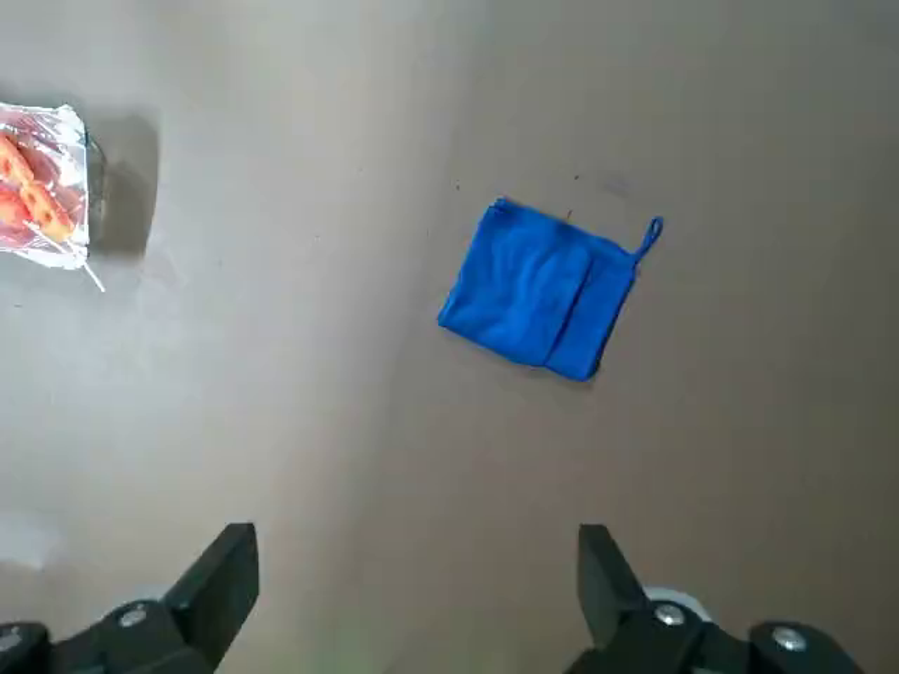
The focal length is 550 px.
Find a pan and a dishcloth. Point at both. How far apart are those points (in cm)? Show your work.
Pan: at (42, 183), depth ≈ 54.5 cm
Dishcloth: at (542, 288), depth ≈ 56.4 cm
Offset across the image ≈ 51.9 cm
Depth offset = 56.4 − 54.5 = 1.9 cm
Total distance = √(offset across the image² + depth offset²) = √(51.9² + 1.9²) = 51.9 cm
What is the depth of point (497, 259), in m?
0.563
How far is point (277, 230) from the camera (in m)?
0.574
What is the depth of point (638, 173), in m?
0.554
